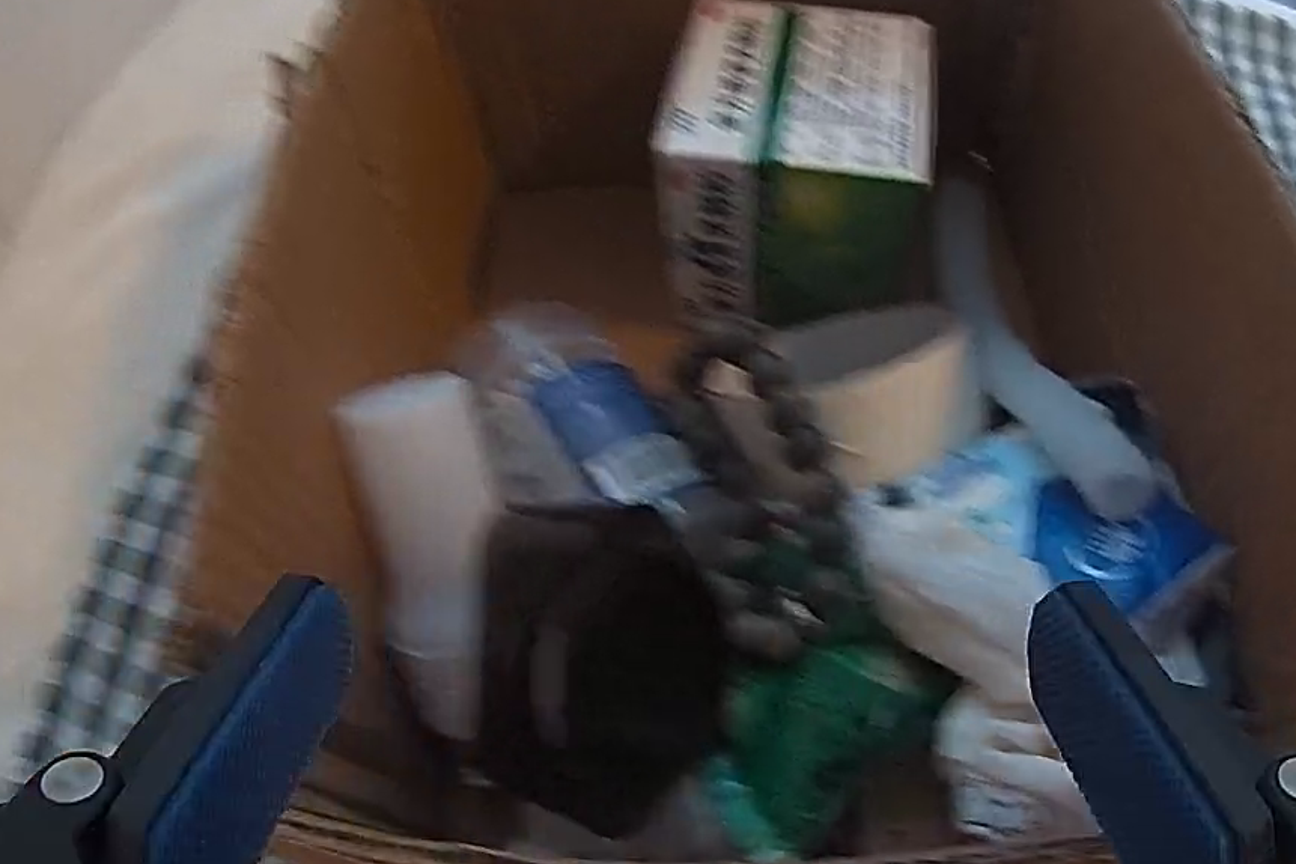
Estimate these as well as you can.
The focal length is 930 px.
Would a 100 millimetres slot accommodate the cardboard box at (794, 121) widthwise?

yep

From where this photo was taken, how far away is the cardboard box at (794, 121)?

256 millimetres

